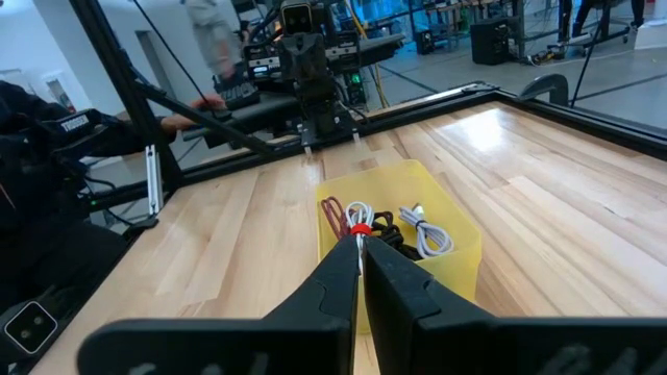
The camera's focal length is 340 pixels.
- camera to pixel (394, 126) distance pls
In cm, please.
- Approx. 73.7 centimeters.
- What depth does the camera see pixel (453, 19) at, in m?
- Approx. 5.139 meters.
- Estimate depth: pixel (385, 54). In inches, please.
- Approx. 45.6 inches.
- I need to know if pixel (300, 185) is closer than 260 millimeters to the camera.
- No.
